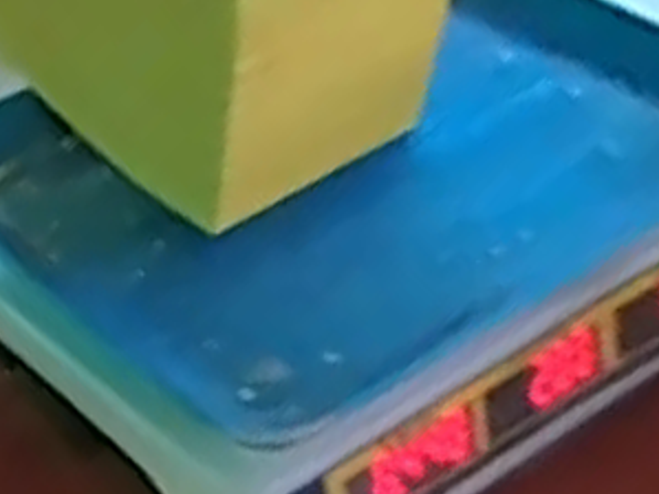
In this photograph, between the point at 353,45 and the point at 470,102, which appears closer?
the point at 353,45

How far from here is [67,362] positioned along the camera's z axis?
1.864ft

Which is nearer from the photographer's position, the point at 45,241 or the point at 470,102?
the point at 45,241

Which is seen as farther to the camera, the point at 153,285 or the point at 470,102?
the point at 470,102

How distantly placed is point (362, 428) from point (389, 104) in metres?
0.14

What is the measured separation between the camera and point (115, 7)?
0.59 metres

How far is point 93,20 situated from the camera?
60.4cm

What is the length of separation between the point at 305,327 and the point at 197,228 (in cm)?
7.1

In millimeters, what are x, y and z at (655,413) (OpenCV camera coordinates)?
(138, 72, 680)

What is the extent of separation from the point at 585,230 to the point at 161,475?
0.21 metres

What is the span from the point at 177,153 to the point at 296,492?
151 millimetres

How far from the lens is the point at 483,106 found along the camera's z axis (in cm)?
67.6

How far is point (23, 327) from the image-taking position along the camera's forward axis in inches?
23.11

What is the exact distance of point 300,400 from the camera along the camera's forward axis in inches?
21.12

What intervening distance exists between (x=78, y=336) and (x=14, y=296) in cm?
4.1

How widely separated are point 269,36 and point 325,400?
0.13 metres

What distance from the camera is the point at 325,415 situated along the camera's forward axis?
53.5cm

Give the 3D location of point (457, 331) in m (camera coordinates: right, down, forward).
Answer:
(0.048, 0.033, 0.598)

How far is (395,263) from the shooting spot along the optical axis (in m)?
0.61

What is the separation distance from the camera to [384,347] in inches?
22.56

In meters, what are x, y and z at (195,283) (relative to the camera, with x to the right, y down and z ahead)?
(-0.051, 0.014, 0.579)
